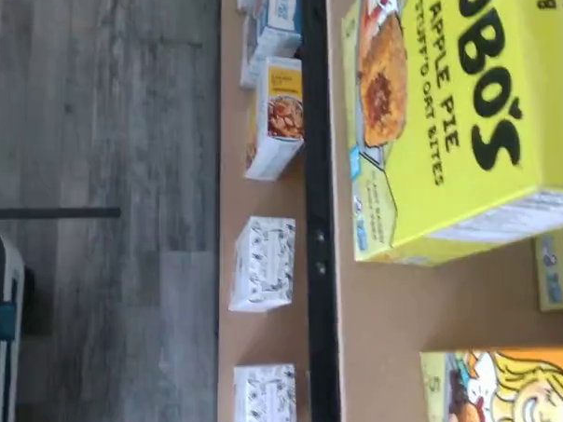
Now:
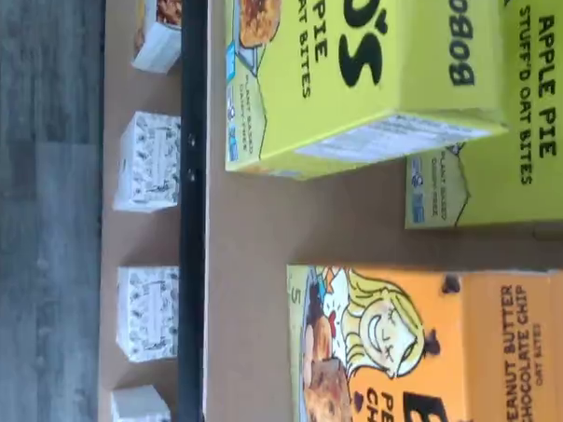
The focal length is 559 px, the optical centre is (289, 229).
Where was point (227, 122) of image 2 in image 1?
[355, 215]
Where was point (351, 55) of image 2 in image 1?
[485, 141]
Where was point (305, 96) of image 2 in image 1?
[437, 183]
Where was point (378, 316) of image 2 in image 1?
[534, 398]
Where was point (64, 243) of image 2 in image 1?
[184, 346]
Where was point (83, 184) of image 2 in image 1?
[201, 289]
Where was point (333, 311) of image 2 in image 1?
[480, 397]
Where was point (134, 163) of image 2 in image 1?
[250, 264]
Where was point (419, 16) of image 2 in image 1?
[553, 100]
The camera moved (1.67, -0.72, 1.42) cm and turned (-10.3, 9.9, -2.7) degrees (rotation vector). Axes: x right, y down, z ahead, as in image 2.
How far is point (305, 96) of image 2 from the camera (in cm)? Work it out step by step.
Match in image 1: (437, 183)
Lens distortion: small
Corrected for the turn = (437, 183) rotated by (10.3, -9.9, 2.7) degrees = (344, 87)
Parallax in x = 344 − 305 = 39 px
Pixels from centre = 344 − 289 = 55 px
Depth = (focal length × move right − pixels from centre × move ahead) / parallax = (559 × 1.67 − 55 × 1.42) / 39 = (933.53 − 78.1) / 39 = 855.43 / 39 = 21.9 cm
